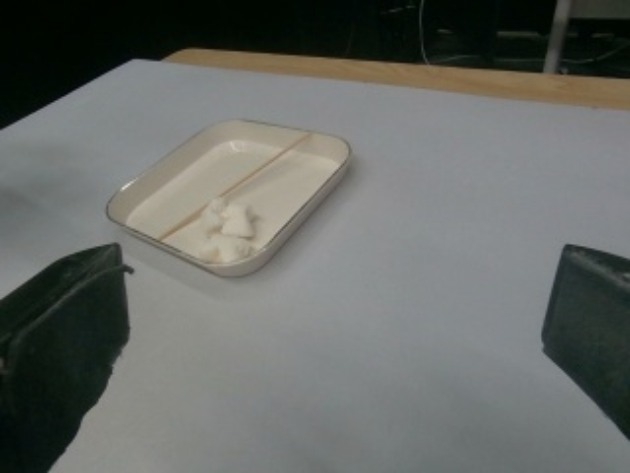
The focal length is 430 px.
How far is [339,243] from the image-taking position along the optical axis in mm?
273

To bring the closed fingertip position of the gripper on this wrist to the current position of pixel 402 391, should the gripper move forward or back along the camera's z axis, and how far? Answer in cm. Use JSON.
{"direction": "forward", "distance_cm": 8.4}

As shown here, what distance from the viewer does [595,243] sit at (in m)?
0.242

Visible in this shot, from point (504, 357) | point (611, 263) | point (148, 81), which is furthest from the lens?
point (148, 81)

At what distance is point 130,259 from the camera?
0.960ft

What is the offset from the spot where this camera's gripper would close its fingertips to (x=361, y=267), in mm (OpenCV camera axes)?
(25, 12, 143)

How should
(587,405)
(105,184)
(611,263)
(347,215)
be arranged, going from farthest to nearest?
(105,184) → (347,215) → (587,405) → (611,263)

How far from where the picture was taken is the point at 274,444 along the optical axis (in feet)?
0.612

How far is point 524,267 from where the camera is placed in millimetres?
238

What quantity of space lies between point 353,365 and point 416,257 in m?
0.079

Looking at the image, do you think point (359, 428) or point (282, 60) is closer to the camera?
point (359, 428)

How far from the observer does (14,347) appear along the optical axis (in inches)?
2.14

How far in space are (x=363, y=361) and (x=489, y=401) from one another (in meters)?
0.057

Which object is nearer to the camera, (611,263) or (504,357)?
(611,263)

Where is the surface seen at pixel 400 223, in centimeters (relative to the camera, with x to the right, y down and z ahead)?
(5.4, -0.8, 27.8)

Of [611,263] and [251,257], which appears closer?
[611,263]

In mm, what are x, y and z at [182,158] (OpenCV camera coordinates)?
(-115, -67, 364)

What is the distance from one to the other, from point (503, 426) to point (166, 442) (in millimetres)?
147

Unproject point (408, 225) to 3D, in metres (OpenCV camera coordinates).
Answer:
(0.059, -0.007, 0.275)

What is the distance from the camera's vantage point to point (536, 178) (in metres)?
0.289

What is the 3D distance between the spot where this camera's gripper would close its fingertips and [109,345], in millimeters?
56

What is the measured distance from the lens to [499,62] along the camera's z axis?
1.760m

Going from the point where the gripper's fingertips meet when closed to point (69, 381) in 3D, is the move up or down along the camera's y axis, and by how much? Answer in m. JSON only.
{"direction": "down", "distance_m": 0.017}

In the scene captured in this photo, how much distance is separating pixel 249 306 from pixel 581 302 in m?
0.189

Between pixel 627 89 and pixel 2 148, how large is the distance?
63.6 cm

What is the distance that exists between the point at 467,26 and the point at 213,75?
4.949 ft

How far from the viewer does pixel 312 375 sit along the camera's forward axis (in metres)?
0.208
